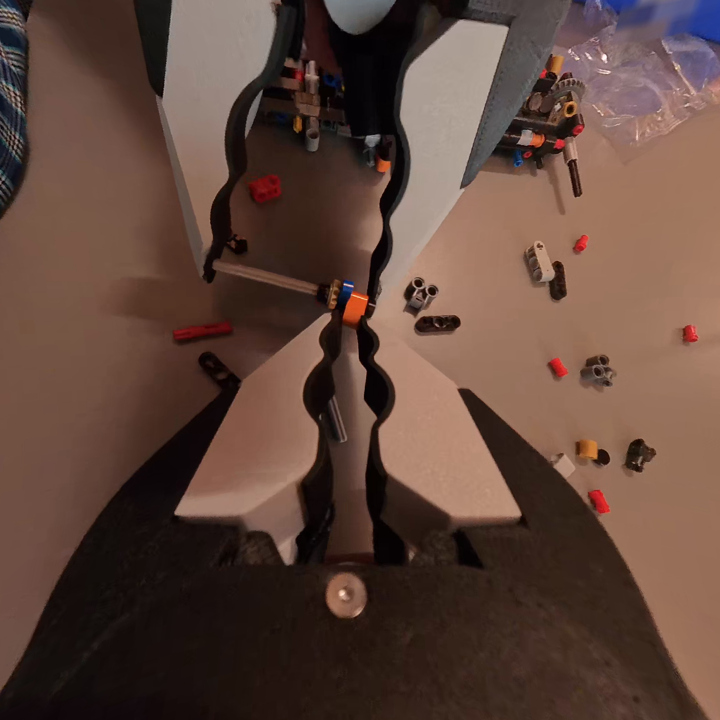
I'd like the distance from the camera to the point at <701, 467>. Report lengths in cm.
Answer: 19.7 centimeters
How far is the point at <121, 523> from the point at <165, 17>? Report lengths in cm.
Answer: 11.6 centimeters
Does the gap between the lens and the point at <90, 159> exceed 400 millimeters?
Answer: no
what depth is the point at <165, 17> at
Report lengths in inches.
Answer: 3.3 inches
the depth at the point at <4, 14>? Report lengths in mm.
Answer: 154 millimeters
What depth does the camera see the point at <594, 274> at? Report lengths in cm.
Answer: 21.6 centimeters
